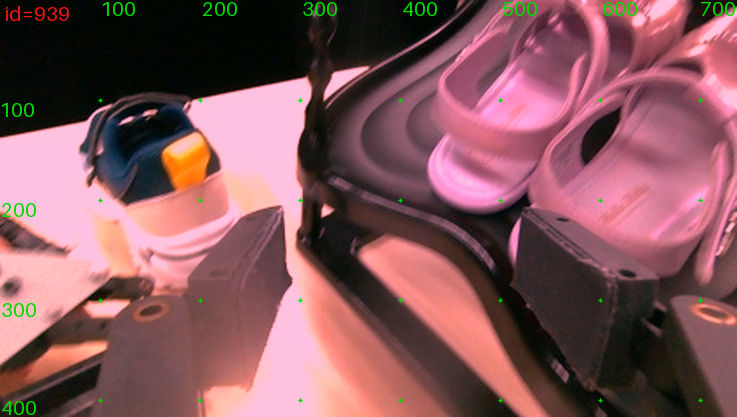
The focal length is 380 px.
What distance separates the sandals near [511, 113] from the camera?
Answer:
~20.7 centimeters.
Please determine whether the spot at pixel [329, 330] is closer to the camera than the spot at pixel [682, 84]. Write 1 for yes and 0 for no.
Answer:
0
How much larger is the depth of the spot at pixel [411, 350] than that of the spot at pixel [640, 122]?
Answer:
~7.0 centimeters.
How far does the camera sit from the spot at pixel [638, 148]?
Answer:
~17.1 centimeters.
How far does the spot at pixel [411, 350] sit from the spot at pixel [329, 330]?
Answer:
~5.7 centimeters.
